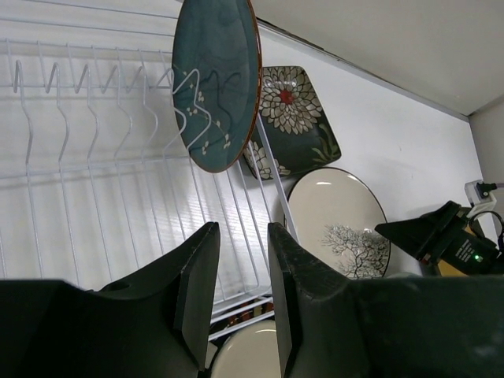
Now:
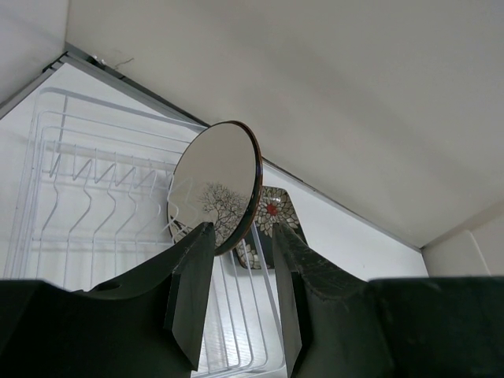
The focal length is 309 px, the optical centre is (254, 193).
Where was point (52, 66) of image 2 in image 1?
out of view
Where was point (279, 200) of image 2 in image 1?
[294, 83]
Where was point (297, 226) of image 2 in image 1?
[320, 114]
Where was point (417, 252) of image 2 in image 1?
[464, 121]
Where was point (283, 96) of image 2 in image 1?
out of view
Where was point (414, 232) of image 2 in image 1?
[464, 98]
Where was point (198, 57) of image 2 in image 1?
out of view
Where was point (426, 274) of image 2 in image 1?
[473, 147]
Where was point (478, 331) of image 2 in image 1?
on the gripper
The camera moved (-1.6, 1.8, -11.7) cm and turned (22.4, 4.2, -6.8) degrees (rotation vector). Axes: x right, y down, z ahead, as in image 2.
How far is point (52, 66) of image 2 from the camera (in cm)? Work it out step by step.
Match in image 1: out of view, so can't triangulate
Estimated depth ≈ 59.3 cm
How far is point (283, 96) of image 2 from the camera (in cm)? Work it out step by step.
Match in image 1: out of view, so can't triangulate
Estimated depth ≈ 67.4 cm
